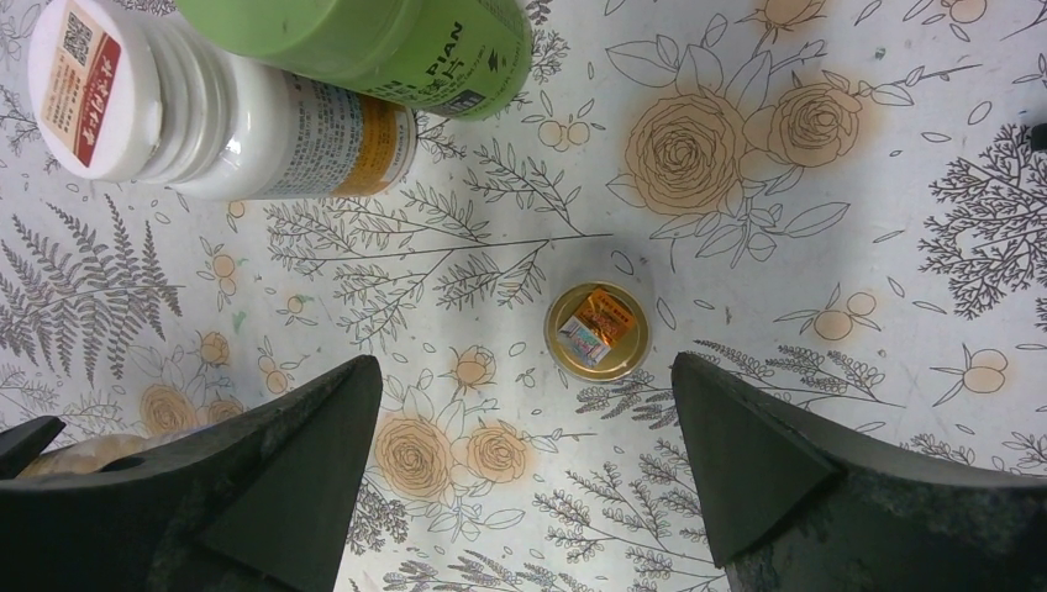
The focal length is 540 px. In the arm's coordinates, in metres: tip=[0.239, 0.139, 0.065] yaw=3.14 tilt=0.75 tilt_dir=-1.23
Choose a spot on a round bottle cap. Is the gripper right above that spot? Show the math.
Round bottle cap: pixel (93, 67)
Where the gripper would land: (566, 330)
Gap right in the image ≈ -0.081 m
Gap up in the image ≈ 0.075 m
Image right, in the arm's axes = (cos(yaw), sin(yaw)) = (cos(3.14), sin(3.14)) = (-1.000, 0.002)
Image up, in the arm's axes = (-sin(yaw), cos(yaw)) = (-0.002, -1.000)
Move = gap right · image right + gap up · image up = -0.081 · (-1.000, 0.002) + 0.075 · (-0.002, -1.000) = (0.081, -0.075) m
Goal = tip + move = (0.239, 0.139) + (0.081, -0.075) = (0.320, 0.064) m
Distance to move = √(0.081² + (-0.075)²) = 0.110 m
Lined up (within 0.02 m)? 0.110 ≥ 0.02, so no
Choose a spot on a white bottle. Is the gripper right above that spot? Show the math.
White bottle: pixel (162, 111)
Where the gripper would land: (566, 330)
Gap right in the image ≈ -0.067 m
Gap up in the image ≈ 0.066 m
Image right, in the arm's axes = (cos(yaw), sin(yaw)) = (cos(3.14), sin(3.14)) = (-1.000, 0.002)
Image up, in the arm's axes = (-sin(yaw), cos(yaw)) = (-0.002, -1.000)
Move = gap right · image right + gap up · image up = -0.067 · (-1.000, 0.002) + 0.066 · (-0.002, -1.000) = (0.067, -0.066) m
Goal = tip + move = (0.239, 0.139) + (0.067, -0.066) = (0.306, 0.073) m
Distance to move = √(0.067² + (-0.066)²) = 0.094 m
Lined up (within 0.02 m)? 0.094 ≥ 0.02, so no
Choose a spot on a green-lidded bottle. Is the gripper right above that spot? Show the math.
Green-lidded bottle: pixel (430, 54)
Where the gripper would land: (566, 330)
Gap right in the image ≈ -0.021 m
Gap up in the image ≈ 0.082 m
Image right, in the arm's axes = (cos(yaw), sin(yaw)) = (cos(3.14), sin(3.14)) = (-1.000, 0.002)
Image up, in the arm's axes = (-sin(yaw), cos(yaw)) = (-0.002, -1.000)
Move = gap right · image right + gap up · image up = -0.021 · (-1.000, 0.002) + 0.082 · (-0.002, -1.000) = (0.021, -0.082) m
Goal = tip + move = (0.239, 0.139) + (0.021, -0.082) = (0.260, 0.057) m
Distance to move = √(0.021² + (-0.082)²) = 0.085 m
Lined up (within 0.02 m)? 0.085 ≥ 0.02, so no
